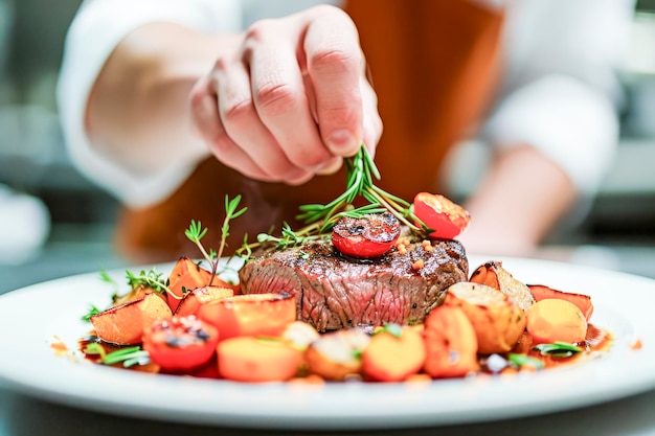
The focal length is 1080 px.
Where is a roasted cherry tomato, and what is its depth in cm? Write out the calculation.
Position in the image: (180, 343)
Edges: (143, 344), (218, 341)
Apparent size = √((218 − 143)² + (344 − 341)²) = 75 px
Physical size ≈ 2.9 cm
Distance = focal length × physical size / apparent size = 1080 × 2.9 / 75 = 41.8 cm
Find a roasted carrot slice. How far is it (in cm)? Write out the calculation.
Position in the image: (250, 315)
Edges: (198, 317), (295, 312)
Apparent size = √((295 − 198)² + (317 − 312)²) = 97 px
Physical size ≈ 3.9 cm
Distance = focal length × physical size / apparent size = 1080 × 3.9 / 97 = 43.4 cm
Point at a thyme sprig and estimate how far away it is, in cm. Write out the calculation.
Position in the image: (225, 229)
Edges: (209, 284), (235, 196)
Apparent size = √((235 − 209)² + (284 − 196)²) = 92 px
Physical size ≈ 4.5 cm
Distance = focal length × physical size / apparent size = 1080 × 4.5 / 92 = 52.8 cm
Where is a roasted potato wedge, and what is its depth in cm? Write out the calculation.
Position in the image: (489, 315)
Edges: (455, 283), (516, 342)
Apparent size = √((516 − 455)² + (342 − 283)²) = 85 px
Physical size ≈ 3.4 cm
Distance = focal length × physical size / apparent size = 1080 × 3.4 / 85 = 43.2 cm
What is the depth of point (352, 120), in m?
0.540
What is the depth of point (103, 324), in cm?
47.7
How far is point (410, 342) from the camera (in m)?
0.406
